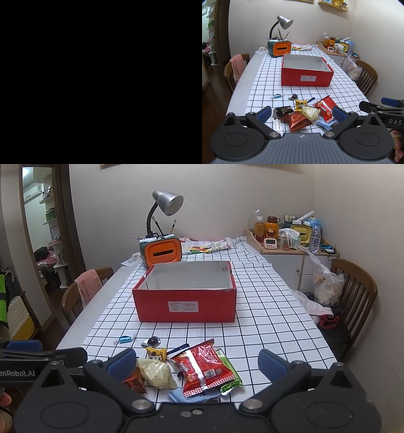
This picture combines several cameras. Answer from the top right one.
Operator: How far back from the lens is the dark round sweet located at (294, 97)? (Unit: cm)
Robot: About 44.8 cm
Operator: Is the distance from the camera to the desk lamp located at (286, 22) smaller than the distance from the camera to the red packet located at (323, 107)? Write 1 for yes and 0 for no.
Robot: 0
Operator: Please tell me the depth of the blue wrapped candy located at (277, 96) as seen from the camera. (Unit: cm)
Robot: About 43.5 cm
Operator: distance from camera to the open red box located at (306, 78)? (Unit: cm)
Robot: About 49.9 cm
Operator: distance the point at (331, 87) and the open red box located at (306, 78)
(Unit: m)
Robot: About 0.171 m
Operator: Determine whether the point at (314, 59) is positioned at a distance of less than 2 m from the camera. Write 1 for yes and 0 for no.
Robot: 1
